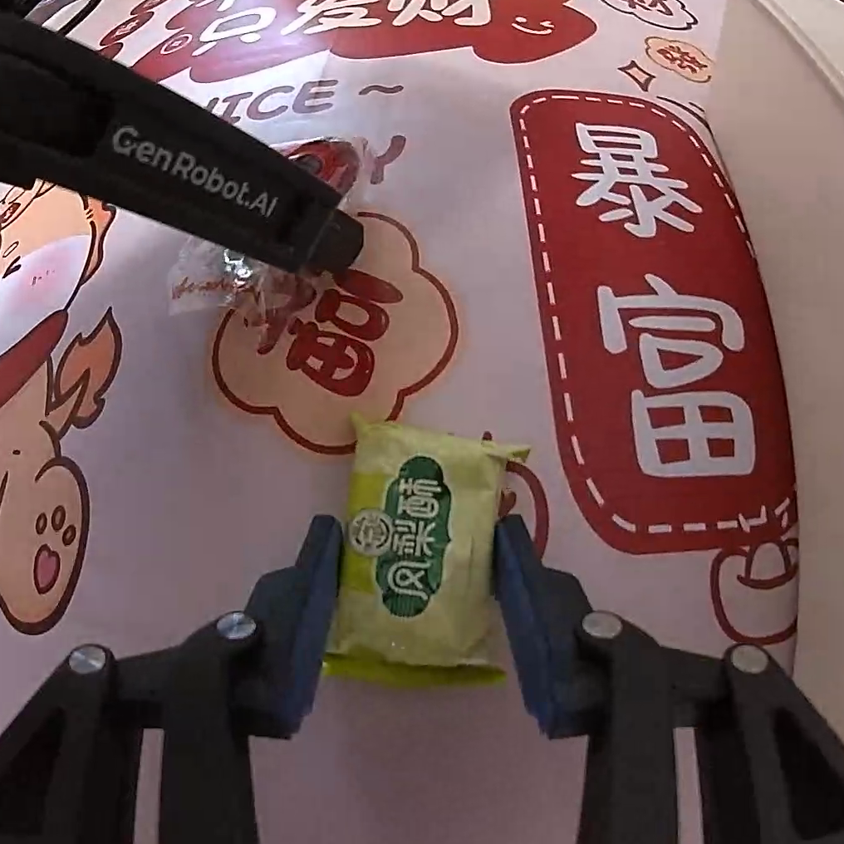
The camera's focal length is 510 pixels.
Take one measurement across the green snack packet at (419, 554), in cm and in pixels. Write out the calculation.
Physical span ≈ 3.2 cm
Opposite edges: (346, 545), (491, 563)
Apparent span = sqrt((491 - 346)^2 + (563 - 545)^2) = 146 px
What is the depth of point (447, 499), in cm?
11.1
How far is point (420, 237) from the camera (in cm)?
16.8
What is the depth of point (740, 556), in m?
0.12
